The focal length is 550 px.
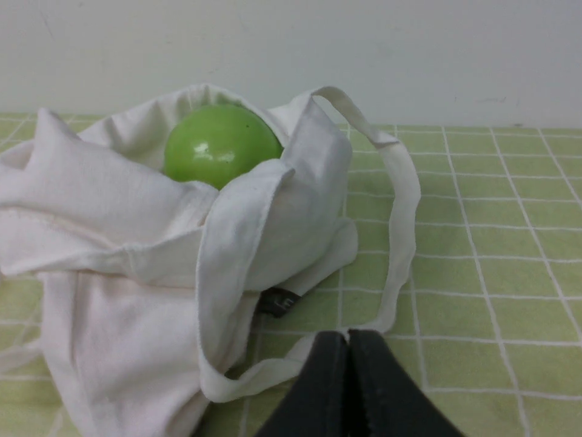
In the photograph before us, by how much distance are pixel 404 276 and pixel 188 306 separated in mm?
165

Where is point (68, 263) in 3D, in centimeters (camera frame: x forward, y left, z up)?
(24.1, 9.5, -1.9)

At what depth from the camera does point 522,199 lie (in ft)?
1.508

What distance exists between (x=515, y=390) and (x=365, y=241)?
0.154 meters

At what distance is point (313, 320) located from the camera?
1.136 ft

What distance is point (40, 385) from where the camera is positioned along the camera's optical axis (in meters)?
0.313

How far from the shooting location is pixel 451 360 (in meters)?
0.317

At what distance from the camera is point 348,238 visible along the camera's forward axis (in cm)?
39.3

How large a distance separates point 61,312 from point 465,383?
21.2 centimetres

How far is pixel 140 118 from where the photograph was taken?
0.394 meters

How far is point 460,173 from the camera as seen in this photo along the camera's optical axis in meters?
0.495

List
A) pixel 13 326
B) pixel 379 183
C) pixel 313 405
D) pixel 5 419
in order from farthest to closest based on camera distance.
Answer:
pixel 379 183, pixel 13 326, pixel 5 419, pixel 313 405

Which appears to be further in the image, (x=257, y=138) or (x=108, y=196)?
(x=257, y=138)

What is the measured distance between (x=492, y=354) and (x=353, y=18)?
332 millimetres

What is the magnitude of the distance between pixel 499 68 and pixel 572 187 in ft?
0.450

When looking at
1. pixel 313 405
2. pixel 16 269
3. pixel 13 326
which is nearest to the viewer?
pixel 313 405

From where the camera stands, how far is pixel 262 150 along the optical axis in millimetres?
363

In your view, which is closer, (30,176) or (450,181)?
(30,176)

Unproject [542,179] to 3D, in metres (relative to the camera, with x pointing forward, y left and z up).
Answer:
(0.486, -0.226, 0.035)

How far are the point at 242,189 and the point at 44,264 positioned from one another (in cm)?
9.2

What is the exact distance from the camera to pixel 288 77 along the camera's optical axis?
21.80 inches

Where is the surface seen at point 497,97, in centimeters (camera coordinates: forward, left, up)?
(54.8, -20.8, 12.2)

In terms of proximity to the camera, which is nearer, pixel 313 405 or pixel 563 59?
pixel 313 405
